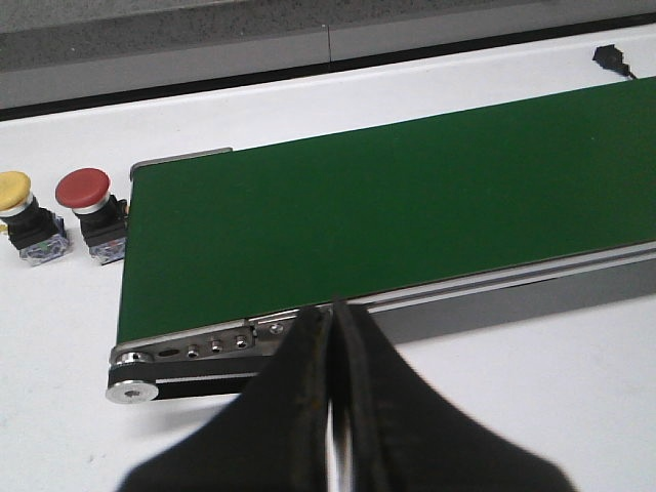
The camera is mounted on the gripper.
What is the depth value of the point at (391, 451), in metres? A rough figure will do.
0.06
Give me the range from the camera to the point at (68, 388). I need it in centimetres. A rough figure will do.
35
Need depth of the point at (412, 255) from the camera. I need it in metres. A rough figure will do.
0.32
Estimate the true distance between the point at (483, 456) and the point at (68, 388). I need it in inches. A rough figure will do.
14
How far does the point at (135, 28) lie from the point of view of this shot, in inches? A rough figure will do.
20
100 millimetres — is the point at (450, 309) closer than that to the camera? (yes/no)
no
